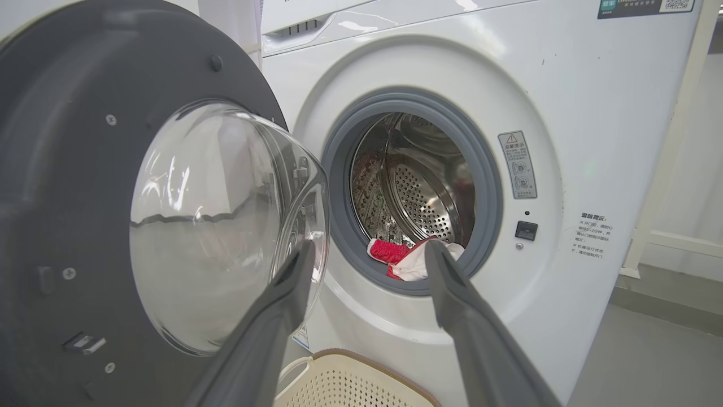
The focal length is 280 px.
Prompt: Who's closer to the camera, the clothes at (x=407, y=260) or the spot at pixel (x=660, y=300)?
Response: The clothes at (x=407, y=260)

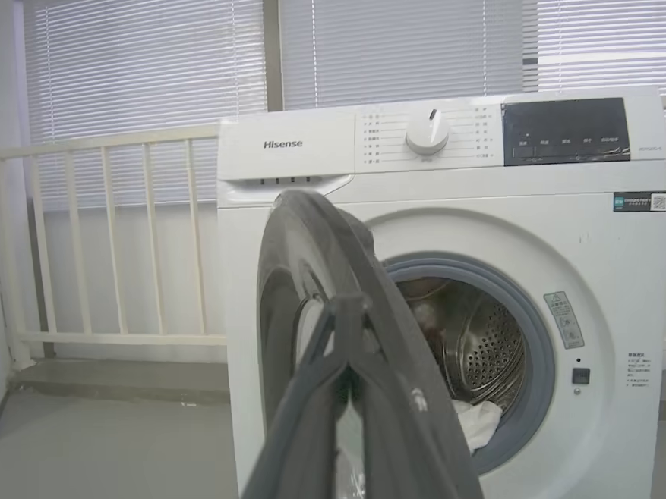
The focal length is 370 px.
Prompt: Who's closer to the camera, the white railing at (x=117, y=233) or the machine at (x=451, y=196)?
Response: The machine

